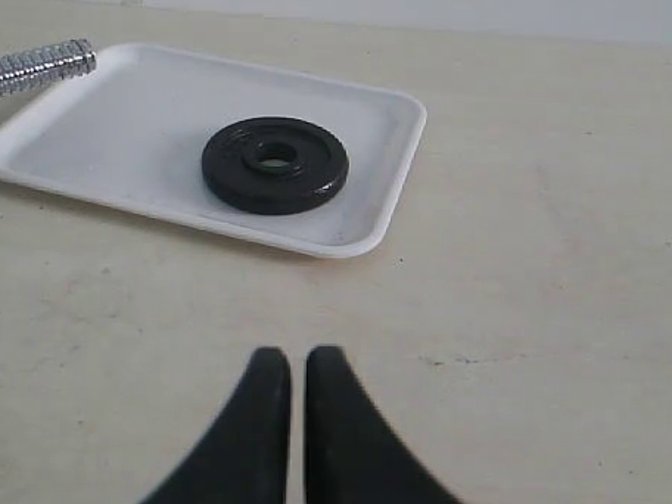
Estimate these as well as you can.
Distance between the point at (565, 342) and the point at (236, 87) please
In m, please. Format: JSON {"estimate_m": 0.311}
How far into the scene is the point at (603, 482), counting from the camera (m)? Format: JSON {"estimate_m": 0.309}
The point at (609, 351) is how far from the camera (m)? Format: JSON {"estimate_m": 0.365}
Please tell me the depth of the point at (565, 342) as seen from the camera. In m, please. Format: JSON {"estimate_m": 0.367}
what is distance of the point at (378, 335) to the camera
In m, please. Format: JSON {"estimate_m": 0.361}
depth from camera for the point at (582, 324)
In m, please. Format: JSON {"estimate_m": 0.378}
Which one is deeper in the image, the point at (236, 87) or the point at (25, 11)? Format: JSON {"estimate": "point at (25, 11)"}
